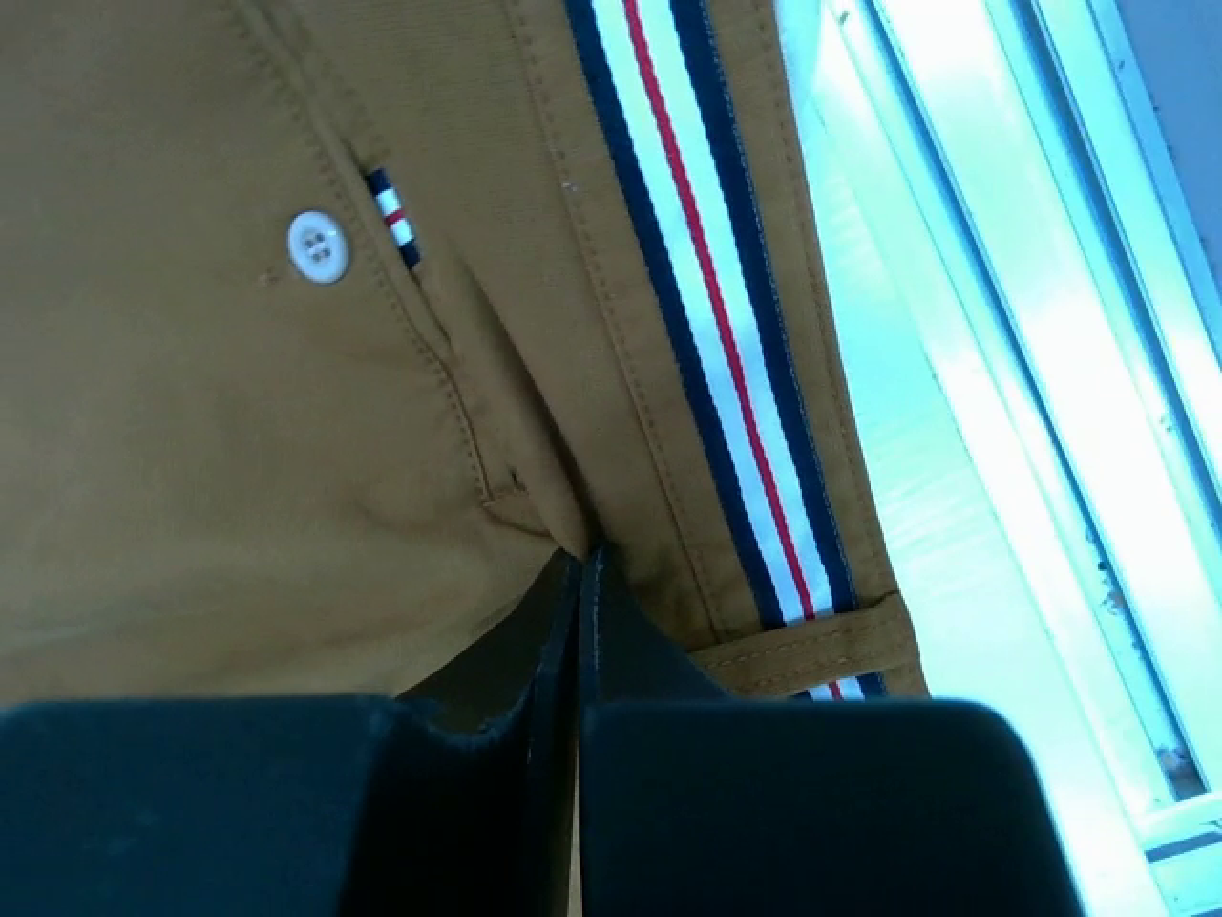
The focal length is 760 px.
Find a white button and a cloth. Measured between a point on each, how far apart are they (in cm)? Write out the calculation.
White button: pixel (316, 237), depth ≈ 14.8 cm
Cloth: pixel (281, 482), depth ≈ 16.2 cm
Gap across the image ≈ 5.0 cm
Depth gap = 16.2 - 14.8 = 1.4 cm
Straight-line distance = √(gap across the image² + depth gap²) = √(5.0² + 1.4²) = 5.2 cm
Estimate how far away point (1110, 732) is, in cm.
20.5
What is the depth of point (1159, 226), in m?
0.167
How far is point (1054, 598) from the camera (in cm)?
19.4
